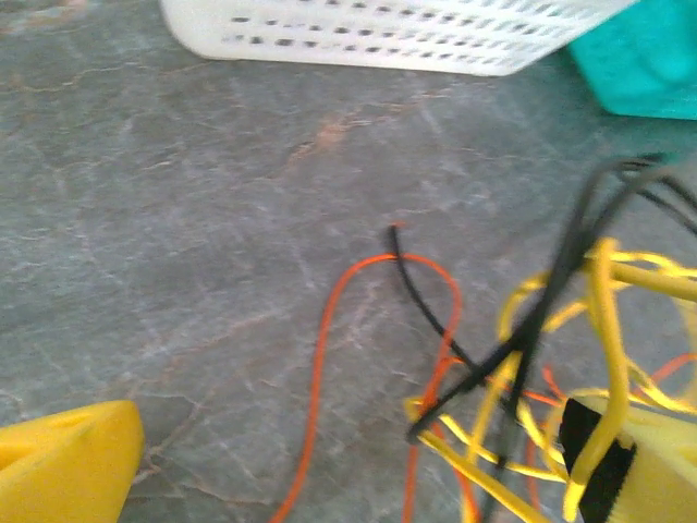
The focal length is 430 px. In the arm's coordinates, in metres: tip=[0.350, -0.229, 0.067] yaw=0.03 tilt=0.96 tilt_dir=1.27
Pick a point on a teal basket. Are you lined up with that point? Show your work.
Teal basket: at (637, 60)
Where the gripper would land, going straight down: (281, 434)
Error right in the image ≈ 0.185 m
Error up in the image ≈ 0.202 m
Image right, in the arm's axes = (cos(yaw), sin(yaw)) = (cos(0.03), sin(0.03)) = (1.000, 0.030)
Image up, in the arm's axes = (-sin(yaw), cos(yaw)) = (-0.030, 1.000)
Move = error right · image right + error up · image up = 0.185 · (1.000, 0.030) + 0.202 · (-0.030, 1.000) = (0.179, 0.208) m
Target = tip + move = (0.350, -0.229) + (0.179, 0.208) = (0.529, -0.021) m
Length of the move = √(0.179² + 0.208²) = 0.274 m
Lined up (within 0.02 m)? 0.274 ≥ 0.02, so no
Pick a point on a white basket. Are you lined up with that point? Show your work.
White basket: at (473, 37)
Where the gripper would land, going straight down: (281, 434)
Error right in the image ≈ 0.067 m
Error up in the image ≈ 0.168 m
Image right, in the arm's axes = (cos(yaw), sin(yaw)) = (cos(0.03), sin(0.03)) = (1.000, 0.030)
Image up, in the arm's axes = (-sin(yaw), cos(yaw)) = (-0.030, 1.000)
Move = error right · image right + error up · image up = 0.067 · (1.000, 0.030) + 0.168 · (-0.030, 1.000) = (0.062, 0.170) m
Target = tip + move = (0.350, -0.229) + (0.062, 0.170) = (0.412, -0.059) m
Length of the move = √(0.062² + 0.170²) = 0.181 m
Lined up (within 0.02 m)? 0.181 ≥ 0.02, so no
